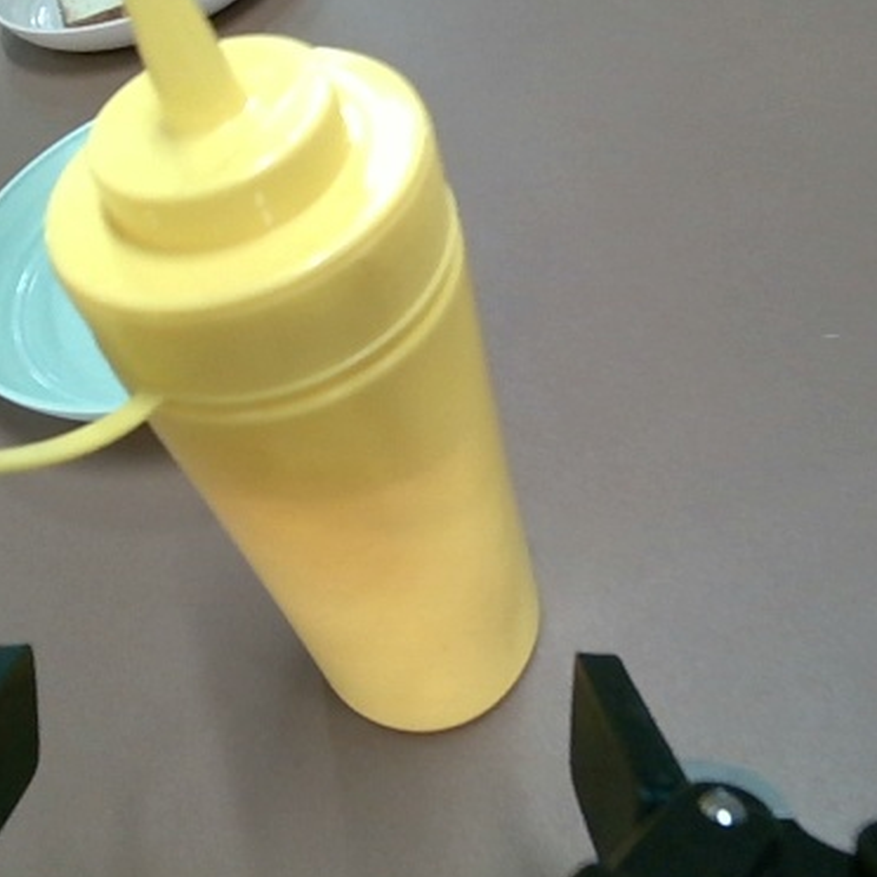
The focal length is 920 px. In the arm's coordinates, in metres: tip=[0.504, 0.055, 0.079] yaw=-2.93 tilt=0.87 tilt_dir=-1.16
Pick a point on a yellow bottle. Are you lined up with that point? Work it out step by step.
Yellow bottle: pixel (321, 411)
Going straight down, the gripper lands at: (412, 807)
Gap right in the image: about 0.017 m (measured in the arm's xy plane; from this camera angle, the point appears left of the landing spot)
Gap up in the image: about 0.017 m
Image right, in the arm's axes = (cos(yaw), sin(yaw)) = (cos(-2.93), sin(-2.93)) = (-0.978, -0.210)
Image up, in the arm's axes = (-sin(yaw), cos(yaw)) = (0.210, -0.978)
Move = gap right * image right + gap up * image up = 0.017 * (-0.978, -0.210) + 0.017 * (0.210, -0.978) = (-0.013, -0.020) m
Target = tip + move = (0.504, 0.055) + (-0.013, -0.020) = (0.491, 0.035) m
Distance to move = sqrt((-0.013)^2 + (-0.020)^2) = 0.024 m
Lined up (within 0.02 m)? 0.024 >= 0.02, so no
